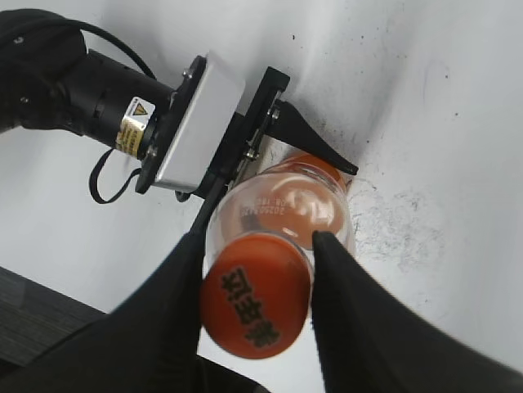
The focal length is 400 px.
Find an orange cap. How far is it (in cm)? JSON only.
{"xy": [255, 292], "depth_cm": 10.2}
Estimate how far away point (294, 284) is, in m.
0.103
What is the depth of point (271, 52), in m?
0.325
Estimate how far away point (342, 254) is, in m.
0.101
